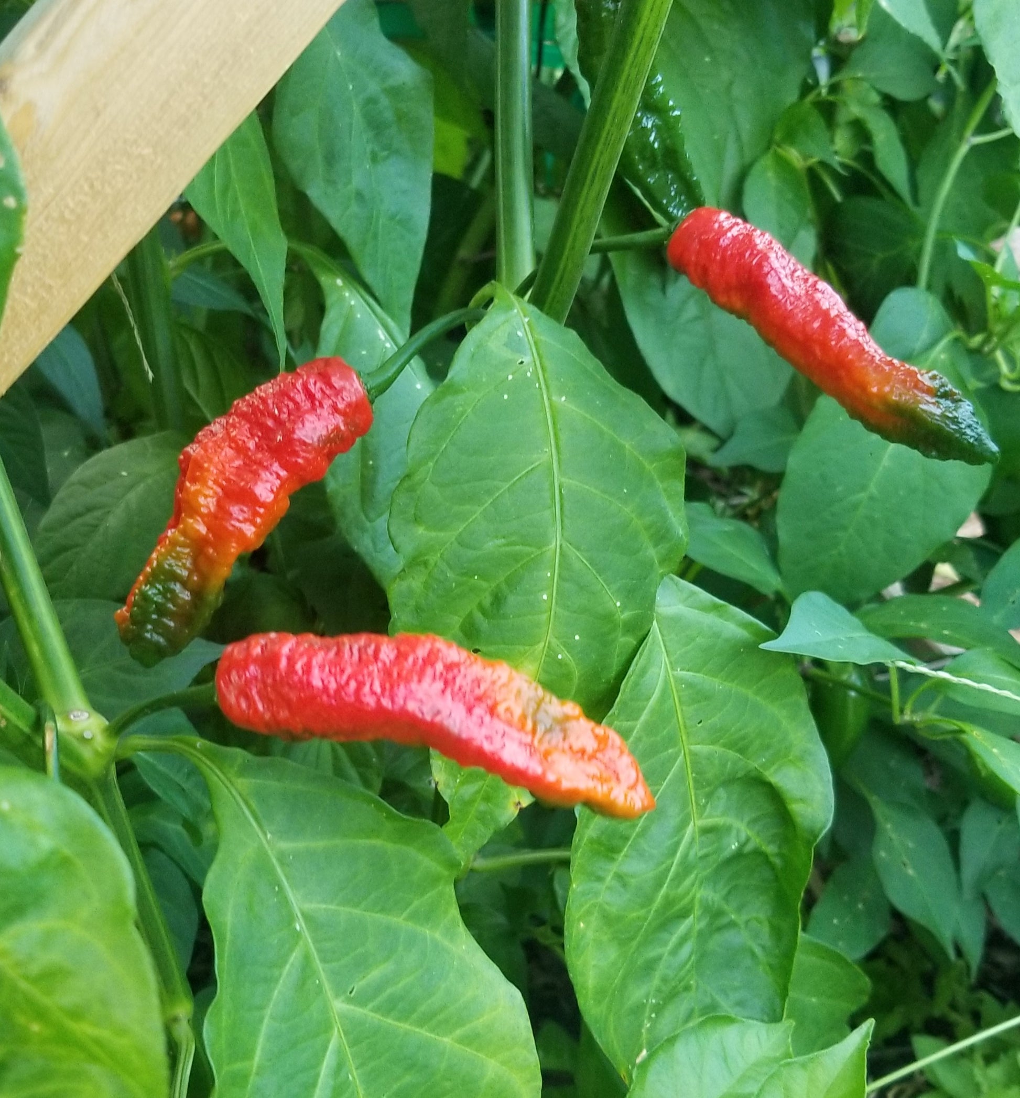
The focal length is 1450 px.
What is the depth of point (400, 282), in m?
0.341
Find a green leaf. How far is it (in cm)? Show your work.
Position in the image: (702, 836)
Opposite edges: (627, 1068), (737, 611)
Apparent span = sqrt((737 - 627)**2 + (1068 - 611)**2) = 470 px
True span ~ 10.2 cm
Depth = focal length * true span / apparent span = 1450 * 10.2 / 470 = 31.5 cm
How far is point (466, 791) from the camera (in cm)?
28.5
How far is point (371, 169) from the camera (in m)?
0.338
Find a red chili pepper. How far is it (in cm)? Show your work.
Position in the image: (431, 711)
Opposite edges: (223, 655), (638, 768)
Apparent span = sqrt((638 - 223)**2 + (768 - 655)**2) = 430 px
True span ~ 7.2 cm
Depth = focal length * true span / apparent span = 1450 * 7.2 / 430 = 24.3 cm
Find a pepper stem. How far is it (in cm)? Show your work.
Position in the image: (415, 349)
Opposite edges: (365, 390), (483, 308)
Apparent span = sqrt((483 - 365)**2 + (390 - 308)**2) = 144 px
True span ~ 2.9 cm
Depth = focal length * true span / apparent span = 1450 * 2.9 / 144 = 29.2 cm
